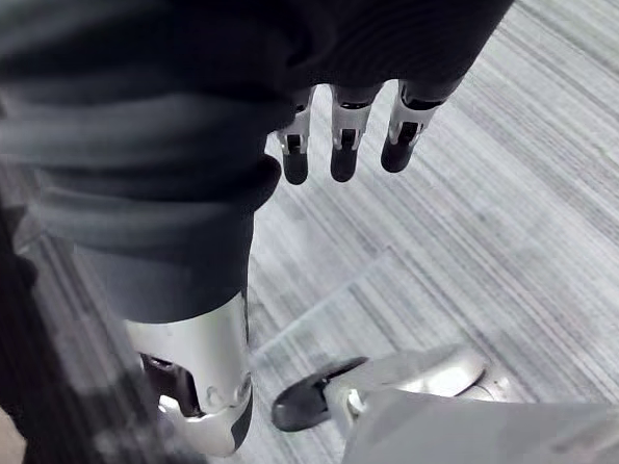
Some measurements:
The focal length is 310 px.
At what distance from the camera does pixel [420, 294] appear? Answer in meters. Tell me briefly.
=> Close to 0.570 m.
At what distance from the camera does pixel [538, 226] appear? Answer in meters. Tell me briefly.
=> Close to 0.590 m.
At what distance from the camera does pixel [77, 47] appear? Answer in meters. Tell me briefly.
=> Close to 0.041 m.
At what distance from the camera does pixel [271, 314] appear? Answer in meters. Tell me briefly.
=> Close to 0.592 m.
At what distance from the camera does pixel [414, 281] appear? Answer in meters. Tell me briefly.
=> Close to 0.579 m.
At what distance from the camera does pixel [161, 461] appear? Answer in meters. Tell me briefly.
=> Close to 0.519 m.
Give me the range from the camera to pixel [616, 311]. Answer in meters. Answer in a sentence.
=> It's 0.524 m away.
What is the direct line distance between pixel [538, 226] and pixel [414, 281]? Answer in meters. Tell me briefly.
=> roughly 0.247 m
